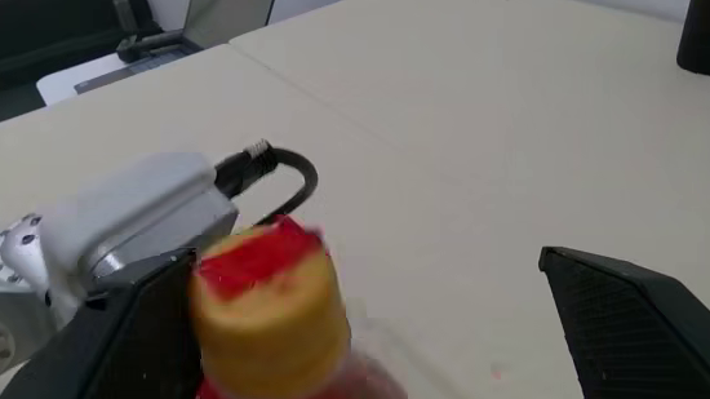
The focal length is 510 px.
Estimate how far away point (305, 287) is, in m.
0.090
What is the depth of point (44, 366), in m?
0.063
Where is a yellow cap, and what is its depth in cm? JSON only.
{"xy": [275, 337], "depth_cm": 8.6}
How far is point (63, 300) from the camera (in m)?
0.141
